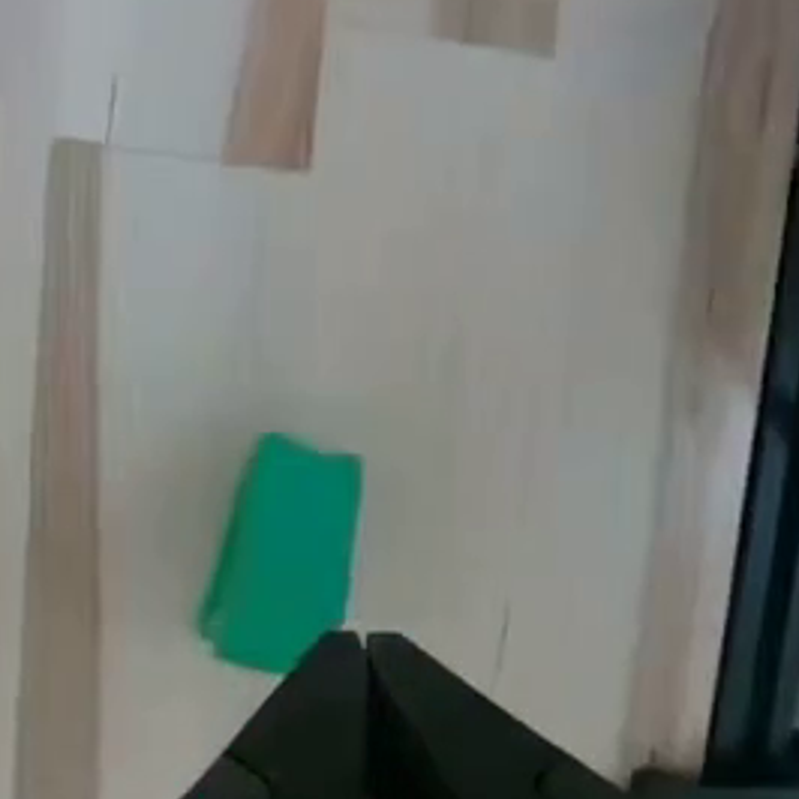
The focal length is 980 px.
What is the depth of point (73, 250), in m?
0.158
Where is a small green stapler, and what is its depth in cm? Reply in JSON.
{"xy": [286, 557], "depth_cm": 16.2}
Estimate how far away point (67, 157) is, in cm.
15.6
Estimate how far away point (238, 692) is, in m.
0.177
